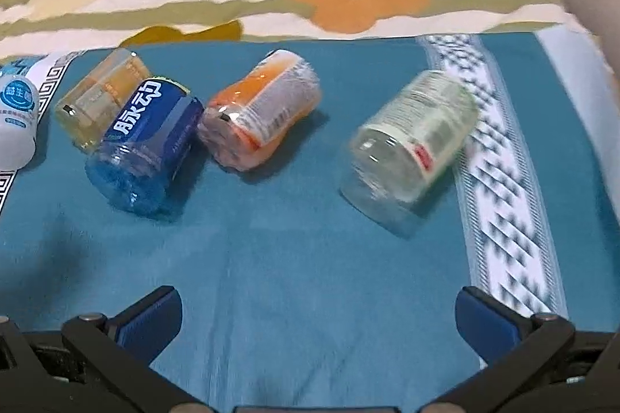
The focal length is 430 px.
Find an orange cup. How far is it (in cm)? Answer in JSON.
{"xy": [260, 111], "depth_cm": 29.2}
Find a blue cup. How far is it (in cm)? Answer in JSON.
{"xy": [145, 149], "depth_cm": 27.6}
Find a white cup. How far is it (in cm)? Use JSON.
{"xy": [10, 117], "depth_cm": 30.6}
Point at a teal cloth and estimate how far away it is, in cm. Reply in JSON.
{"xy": [286, 261], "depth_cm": 29.0}
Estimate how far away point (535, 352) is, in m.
0.071
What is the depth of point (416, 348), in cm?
25.3
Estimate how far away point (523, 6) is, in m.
0.720
